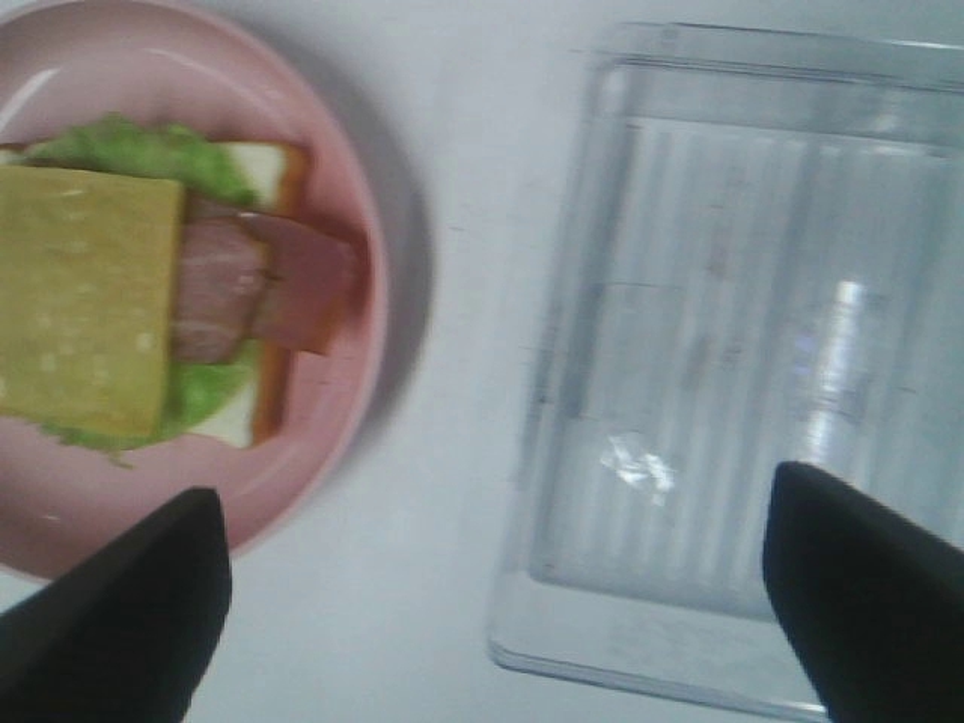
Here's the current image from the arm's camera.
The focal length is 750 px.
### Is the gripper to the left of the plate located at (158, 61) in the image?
nope

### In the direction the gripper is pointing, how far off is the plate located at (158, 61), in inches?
8 inches

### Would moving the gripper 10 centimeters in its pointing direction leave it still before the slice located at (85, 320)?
yep

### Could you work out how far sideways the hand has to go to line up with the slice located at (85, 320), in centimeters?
13 centimeters left

